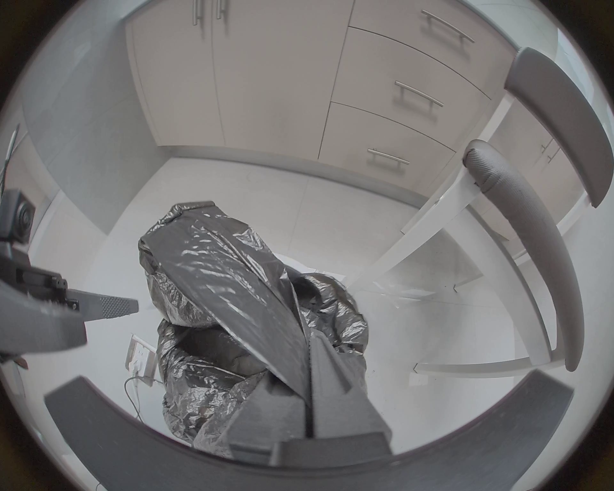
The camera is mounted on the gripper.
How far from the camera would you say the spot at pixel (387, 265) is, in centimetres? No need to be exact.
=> 28 centimetres
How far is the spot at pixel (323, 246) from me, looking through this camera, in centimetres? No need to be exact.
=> 54 centimetres
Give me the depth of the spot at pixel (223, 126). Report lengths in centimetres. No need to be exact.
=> 49 centimetres
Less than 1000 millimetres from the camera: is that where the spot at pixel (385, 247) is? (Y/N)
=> Y
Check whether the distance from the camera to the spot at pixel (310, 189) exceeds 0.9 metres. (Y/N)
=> N
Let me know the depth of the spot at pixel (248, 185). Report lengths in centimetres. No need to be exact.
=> 63 centimetres
